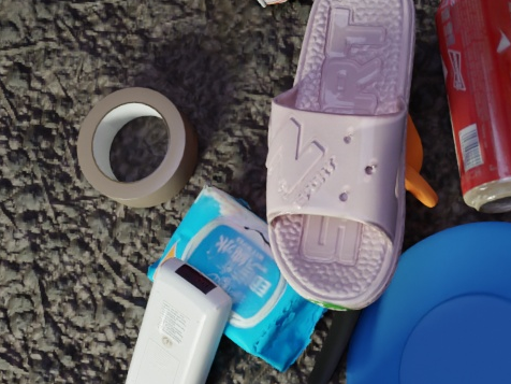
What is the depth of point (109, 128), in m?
0.79
